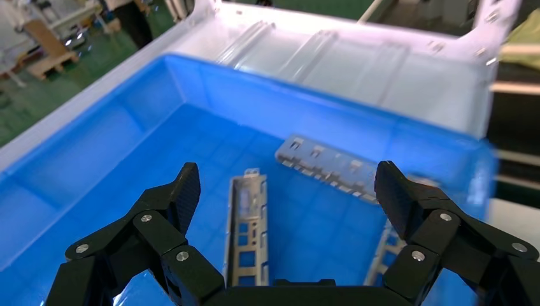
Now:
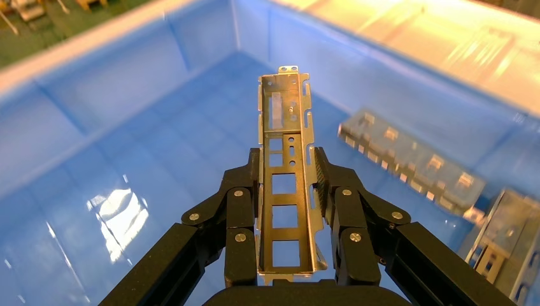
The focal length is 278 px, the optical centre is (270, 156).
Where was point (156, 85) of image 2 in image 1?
[116, 150]
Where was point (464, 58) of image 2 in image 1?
[372, 70]
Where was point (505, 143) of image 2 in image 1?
[395, 140]
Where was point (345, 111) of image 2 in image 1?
[279, 138]
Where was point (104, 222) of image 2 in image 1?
hidden
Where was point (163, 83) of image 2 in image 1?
[122, 146]
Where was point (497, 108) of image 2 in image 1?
[380, 117]
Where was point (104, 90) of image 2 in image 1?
[70, 165]
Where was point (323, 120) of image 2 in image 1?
[263, 149]
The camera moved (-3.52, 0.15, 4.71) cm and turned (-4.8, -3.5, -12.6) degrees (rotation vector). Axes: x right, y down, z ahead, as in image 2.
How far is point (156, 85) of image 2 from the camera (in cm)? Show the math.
Match in image 1: (116, 150)
Lens distortion: small
Corrected for the turn = (116, 150) rotated by (4.8, 3.5, 12.6) degrees = (143, 96)
Shift in x = 143 - 156 = -13 px
Pixels from centre = 143 - 270 = -127 px
Depth = (focal length * move right - pixels from centre * move ahead) / shift = (278 * (-3.52) - (-127) * 4.71) / (-13) = (-978.56 - (-598.17)) / (-13) = -380.39 / (-13) = 29.3 cm
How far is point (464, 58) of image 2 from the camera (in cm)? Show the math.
Match in image 1: (372, 70)
Lens distortion: small
Corrected for the turn = (372, 70) rotated by (4.8, 3.5, 12.6) degrees = (415, 69)
Shift in x = 415 - 464 = -49 px
Pixels from centre = 415 - 270 = 145 px
Depth = (focal length * move right - pixels from centre * move ahead) / shift = (278 * (-3.52) - 145 * 4.71) / (-49) = (-978.56 - 682.95) / (-49) = -1661.51 / (-49) = 33.9 cm
